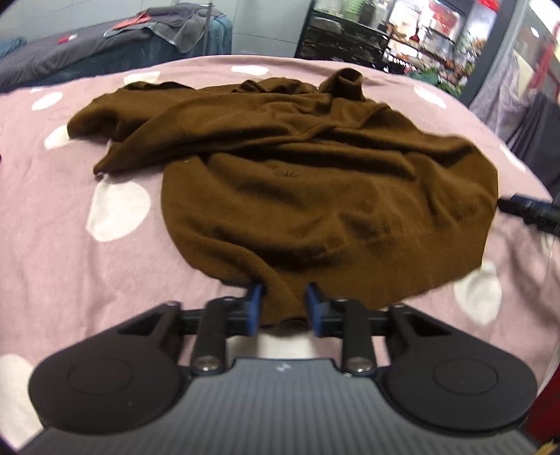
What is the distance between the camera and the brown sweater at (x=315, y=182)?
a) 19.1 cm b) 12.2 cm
a
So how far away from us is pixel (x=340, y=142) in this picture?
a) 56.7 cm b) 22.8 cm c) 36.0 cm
b
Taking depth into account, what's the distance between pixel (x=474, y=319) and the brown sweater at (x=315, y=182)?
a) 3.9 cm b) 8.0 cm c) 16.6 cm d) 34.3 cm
c
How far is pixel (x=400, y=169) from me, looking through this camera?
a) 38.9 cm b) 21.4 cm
b
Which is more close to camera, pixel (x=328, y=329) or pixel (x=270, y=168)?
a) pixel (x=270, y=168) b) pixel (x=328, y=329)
b
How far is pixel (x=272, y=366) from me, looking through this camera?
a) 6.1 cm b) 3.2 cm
a
